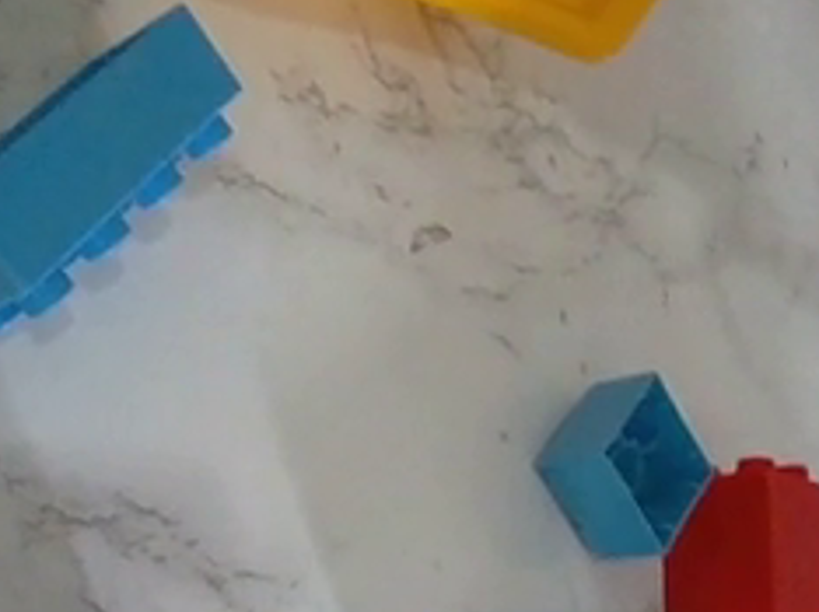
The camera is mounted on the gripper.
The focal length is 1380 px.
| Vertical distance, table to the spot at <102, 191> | 32 mm |
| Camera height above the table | 217 mm |
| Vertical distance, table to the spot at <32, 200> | 31 mm |
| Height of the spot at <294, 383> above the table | 0 mm |
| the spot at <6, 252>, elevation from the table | 31 mm |
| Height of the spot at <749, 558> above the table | 25 mm |
